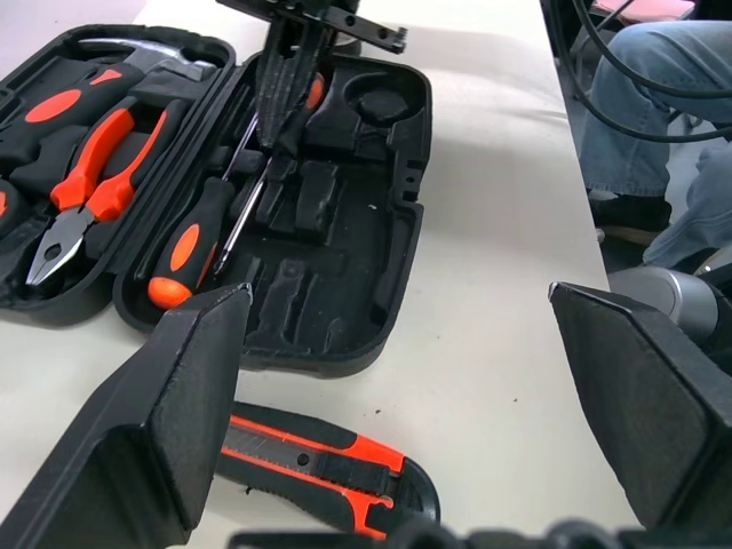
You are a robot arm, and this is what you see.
From the viewpoint, the surface at (451, 193) is farther than the surface at (255, 309) by approximately 6.8 cm.
The depth of the black-and-orange screwdriver @ (188, 246) is 23.3 cm.
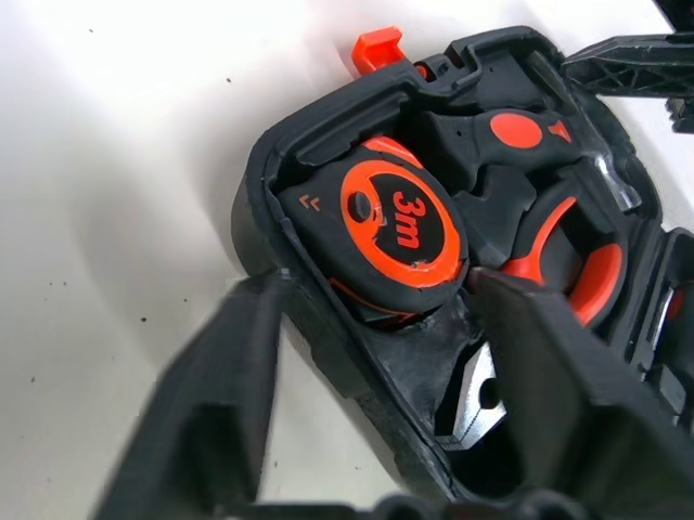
From the viewpoint, the surface at (374, 20) is farther than the black-orange tape measure @ (393, 230) by approximately 7.2 cm.
The depth of the surface at (94, 226) is 11.1 cm.
